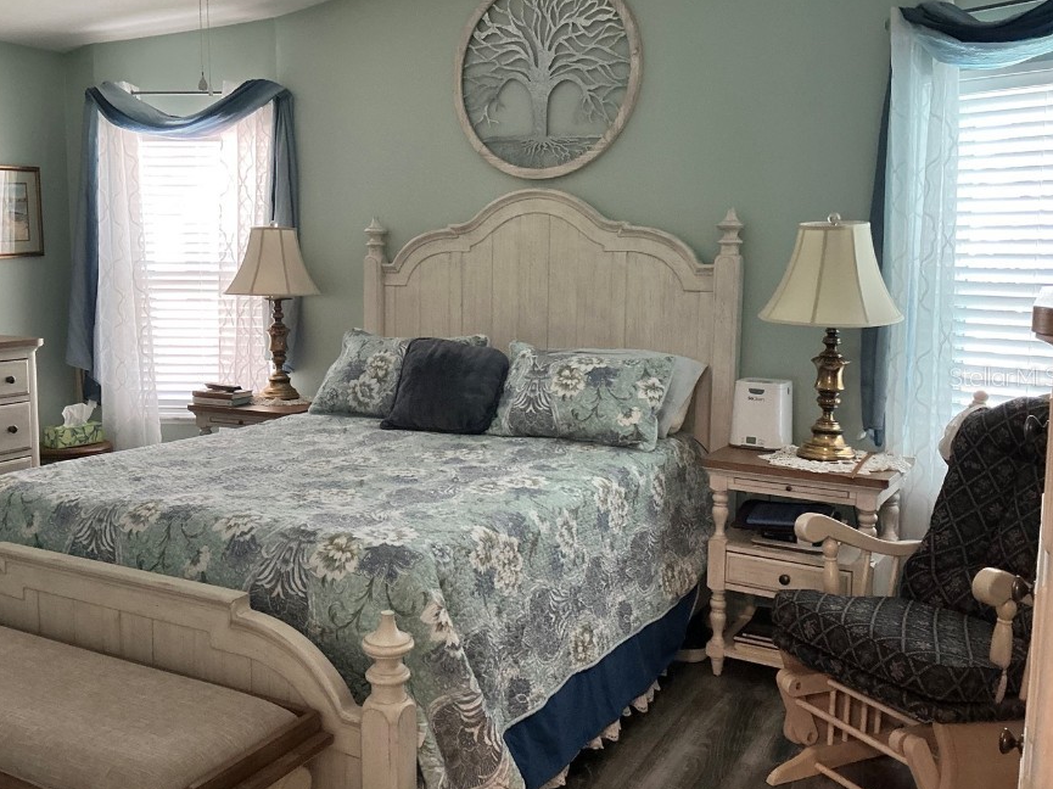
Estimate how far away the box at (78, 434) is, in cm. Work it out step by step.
Endpoints: (42, 439), (104, 431)
Real size ≈ 29.9 cm
Apparent size = √((104 − 42)² + (439 − 431)²) = 63 px
Focal length ≈ 1010 px
Depth = focal length × real size ÷ apparent size = 1010 × 29.9 ÷ 63 = 479.3 cm
